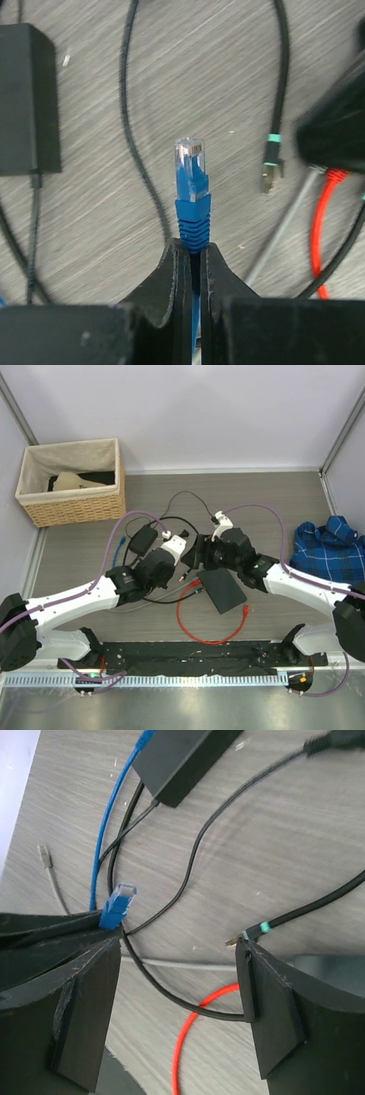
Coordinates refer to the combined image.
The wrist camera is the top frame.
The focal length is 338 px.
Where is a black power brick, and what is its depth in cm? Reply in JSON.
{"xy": [8, 97], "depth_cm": 23.5}
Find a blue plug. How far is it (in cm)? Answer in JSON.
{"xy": [192, 179], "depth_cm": 12.0}
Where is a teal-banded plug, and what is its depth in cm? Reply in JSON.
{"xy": [271, 169], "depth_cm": 23.2}
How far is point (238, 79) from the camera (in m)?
0.25
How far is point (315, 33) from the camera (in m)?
0.24
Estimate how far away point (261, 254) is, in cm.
24.7
